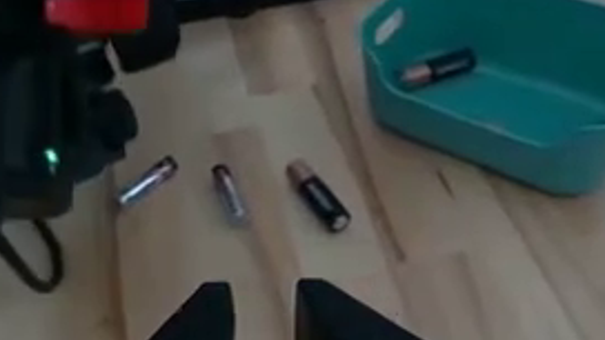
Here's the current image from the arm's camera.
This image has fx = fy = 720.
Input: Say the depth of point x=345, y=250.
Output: 38.6 cm
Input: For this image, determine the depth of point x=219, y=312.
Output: 9.2 cm
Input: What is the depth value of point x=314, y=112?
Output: 46.6 cm
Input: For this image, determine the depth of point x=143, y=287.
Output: 36.9 cm
